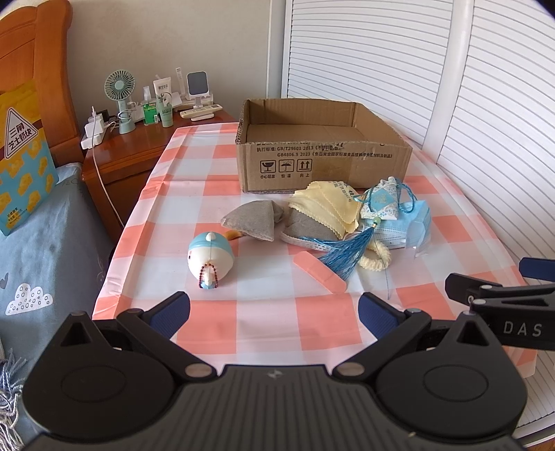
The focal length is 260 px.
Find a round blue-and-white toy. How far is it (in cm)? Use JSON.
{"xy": [210, 258], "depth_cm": 22.5}
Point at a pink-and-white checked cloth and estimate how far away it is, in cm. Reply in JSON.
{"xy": [215, 333], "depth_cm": 21.1}
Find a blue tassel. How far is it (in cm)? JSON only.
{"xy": [347, 255], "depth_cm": 26.6}
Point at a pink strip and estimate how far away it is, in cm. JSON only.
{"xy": [319, 272], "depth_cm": 25.9}
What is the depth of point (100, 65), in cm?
61.8
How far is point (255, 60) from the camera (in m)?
0.912
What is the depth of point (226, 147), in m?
0.462
